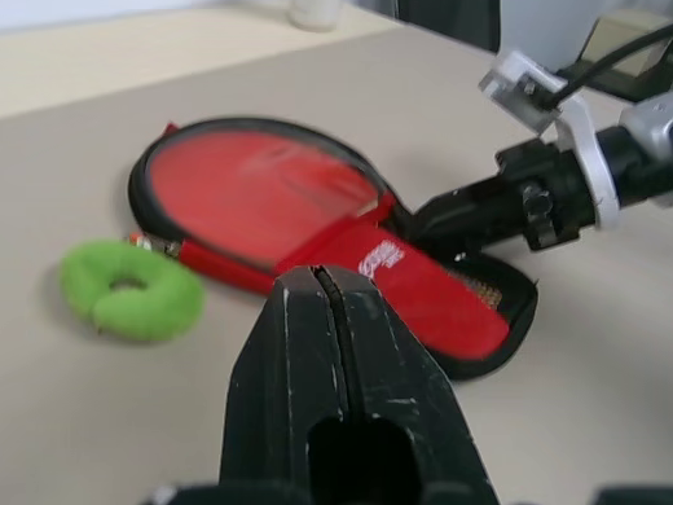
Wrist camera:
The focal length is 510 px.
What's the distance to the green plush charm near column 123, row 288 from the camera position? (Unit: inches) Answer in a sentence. That's 11 inches.
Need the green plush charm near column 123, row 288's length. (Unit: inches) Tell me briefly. Approximately 3 inches.
